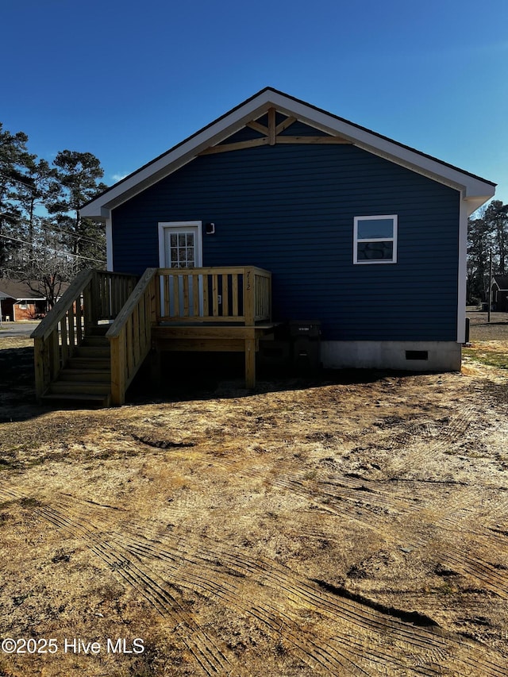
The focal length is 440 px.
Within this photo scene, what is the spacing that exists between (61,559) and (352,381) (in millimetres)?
6570

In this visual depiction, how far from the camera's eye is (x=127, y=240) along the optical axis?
10.2 m

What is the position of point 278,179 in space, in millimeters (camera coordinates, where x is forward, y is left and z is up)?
(9516, -528, 3462)

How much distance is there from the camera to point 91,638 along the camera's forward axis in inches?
74.1

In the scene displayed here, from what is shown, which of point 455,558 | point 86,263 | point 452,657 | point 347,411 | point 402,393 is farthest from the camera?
point 86,263

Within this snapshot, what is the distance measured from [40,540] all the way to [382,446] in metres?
3.24

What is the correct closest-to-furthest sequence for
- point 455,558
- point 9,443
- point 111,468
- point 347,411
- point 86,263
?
1. point 455,558
2. point 111,468
3. point 9,443
4. point 347,411
5. point 86,263

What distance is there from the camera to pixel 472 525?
285 cm

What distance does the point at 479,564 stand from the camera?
2400 mm

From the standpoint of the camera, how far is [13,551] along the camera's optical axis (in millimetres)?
2582

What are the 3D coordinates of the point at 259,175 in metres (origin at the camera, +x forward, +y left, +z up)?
(9.59, -0.13, 3.60)

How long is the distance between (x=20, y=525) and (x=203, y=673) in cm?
183

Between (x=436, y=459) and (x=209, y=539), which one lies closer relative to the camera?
(x=209, y=539)

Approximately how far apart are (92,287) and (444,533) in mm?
7086

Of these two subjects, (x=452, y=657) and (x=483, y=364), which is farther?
(x=483, y=364)

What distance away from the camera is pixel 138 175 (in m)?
9.63

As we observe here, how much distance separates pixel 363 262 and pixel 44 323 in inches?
247

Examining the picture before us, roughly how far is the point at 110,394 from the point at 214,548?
4382 mm

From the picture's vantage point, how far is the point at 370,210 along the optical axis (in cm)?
918

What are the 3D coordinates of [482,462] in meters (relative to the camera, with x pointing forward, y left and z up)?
(4.02, -2.11, -1.14)

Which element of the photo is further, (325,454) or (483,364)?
(483,364)

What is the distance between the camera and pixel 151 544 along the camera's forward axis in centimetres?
264

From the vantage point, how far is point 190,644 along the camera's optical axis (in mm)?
1835
